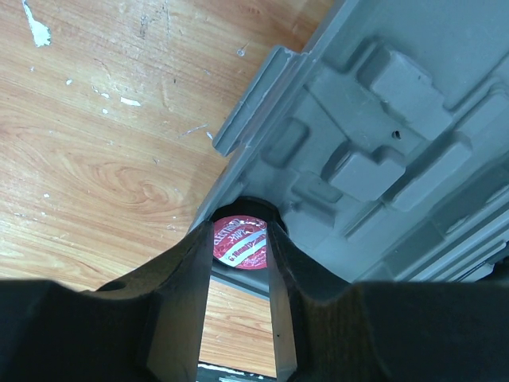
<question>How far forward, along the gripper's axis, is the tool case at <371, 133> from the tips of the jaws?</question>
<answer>2.7 cm</answer>
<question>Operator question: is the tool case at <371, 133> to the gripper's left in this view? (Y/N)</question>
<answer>N</answer>
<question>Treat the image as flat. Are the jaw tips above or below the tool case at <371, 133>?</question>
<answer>below</answer>
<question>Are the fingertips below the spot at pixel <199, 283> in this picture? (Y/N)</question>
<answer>N</answer>
